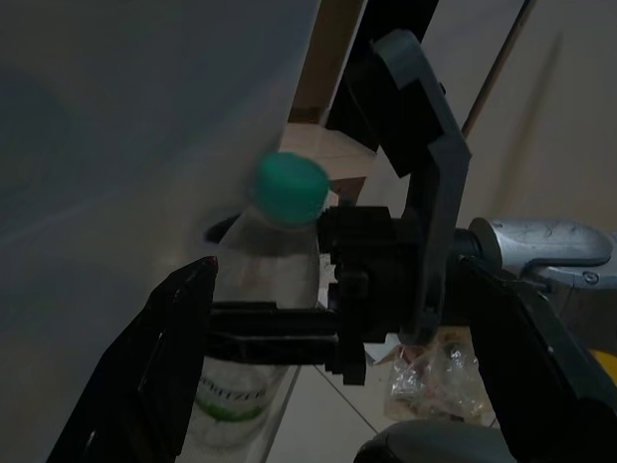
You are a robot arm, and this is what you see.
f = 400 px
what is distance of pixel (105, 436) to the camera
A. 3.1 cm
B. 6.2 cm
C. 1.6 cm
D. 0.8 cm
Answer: B.
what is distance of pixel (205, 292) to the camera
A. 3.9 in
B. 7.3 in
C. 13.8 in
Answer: A.
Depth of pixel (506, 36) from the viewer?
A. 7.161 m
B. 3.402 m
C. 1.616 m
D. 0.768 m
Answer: D.
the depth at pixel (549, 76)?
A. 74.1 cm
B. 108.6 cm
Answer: A.
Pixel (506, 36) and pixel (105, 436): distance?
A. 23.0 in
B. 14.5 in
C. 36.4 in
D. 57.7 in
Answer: C.
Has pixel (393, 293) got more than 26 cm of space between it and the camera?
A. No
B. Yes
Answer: A.
